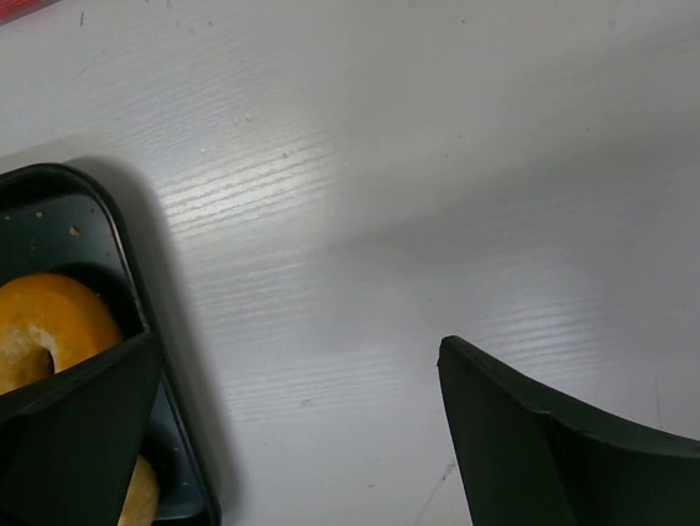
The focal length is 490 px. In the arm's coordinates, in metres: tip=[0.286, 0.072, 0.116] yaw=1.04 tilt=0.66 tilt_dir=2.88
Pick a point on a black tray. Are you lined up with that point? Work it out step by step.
Black tray: pixel (42, 218)
Where the gripper would land if lowered vertically: (348, 274)
Error right in the picture ≈ -0.170 m
Error up in the picture ≈ 0.027 m
Picture right, in the arm's axes = (cos(yaw), sin(yaw)) = (cos(1.04), sin(1.04)) = (0.506, 0.862)
Picture up, in the arm's axes = (-sin(yaw), cos(yaw)) = (-0.862, 0.506)
Move = error right · picture right + error up · picture up = -0.170 · (0.506, 0.862) + 0.027 · (-0.862, 0.506) = (-0.109, -0.133) m
Target = tip + move = (0.286, 0.072) + (-0.109, -0.133) = (0.177, -0.061) m
Length of the move = √((-0.109)² + (-0.133)²) = 0.172 m
Lined up (within 0.02 m)? 0.172 ≥ 0.02, so no
